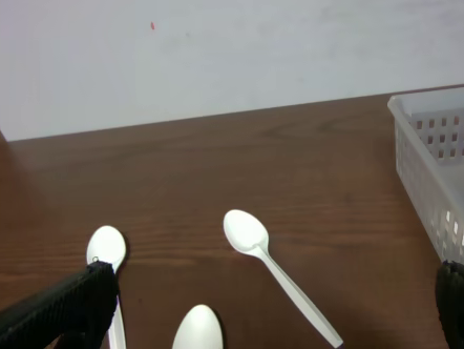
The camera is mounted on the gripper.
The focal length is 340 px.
**Question:** In the gripper's own coordinates, how far up or down is the spoon from its approach axis? Report lengths in centimeters. Answer in JSON. Positive means up.
**Answer:** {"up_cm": -15.6}

**Question:** Which side of the fingers is the spoon on, and how far over? Report lengths in centimeters. Answer in JSON. Use signs: + is right.
**Answer:** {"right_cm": -5.5}

**Question:** How far forward along the gripper's pointing direction does the spoon sit relative to the gripper's fingertips? Report lengths in centimeters. Answer in JSON.
**Answer:** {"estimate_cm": 10.4}

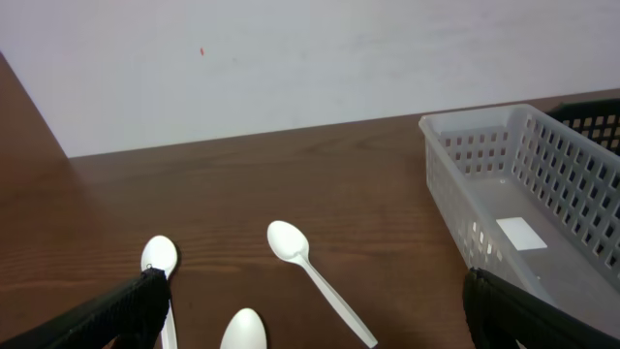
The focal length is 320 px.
**Question:** Which side of the fingers is the white basket at pixel (522, 213) on, and how far over? Report lengths in centimeters. Answer in JSON. Use signs: + is right.
**Answer:** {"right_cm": 22.8}

**Question:** How far forward along the gripper's pointing direction does the white basket at pixel (522, 213) sit relative to the gripper's fingertips? Report lengths in centimeters. Answer in JSON.
**Answer:** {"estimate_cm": 21.4}

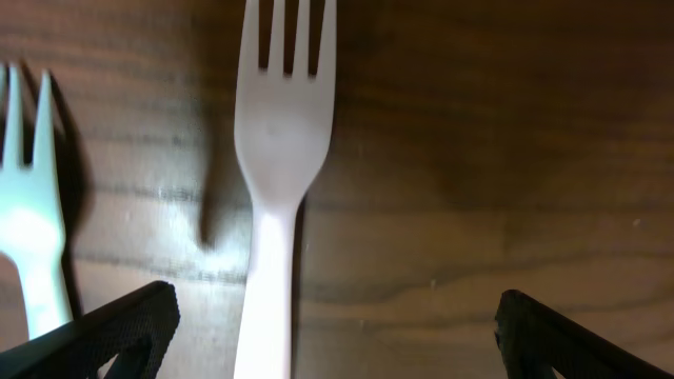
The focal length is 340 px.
**Question:** Which side of the fingers is the loose fork at pixel (276, 147) on, and how far over? Report lengths in centimeters. Answer in JSON. Positive means right.
**Answer:** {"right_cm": -1.6}

**Question:** How far forward along the gripper's pointing direction does the loose fork at pixel (276, 147) sit relative to the gripper's fingertips? Report lengths in centimeters. Answer in JSON.
**Answer:** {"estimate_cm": 1.9}

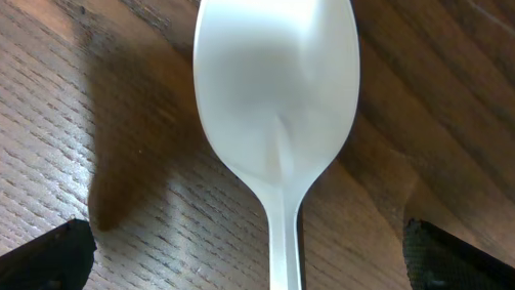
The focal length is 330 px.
**Question:** Which side of the fingers is the white plastic spoon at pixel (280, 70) on, and how far over? Report lengths in centimeters. Answer in JSON. Positive means right.
**Answer:** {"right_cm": 0.9}

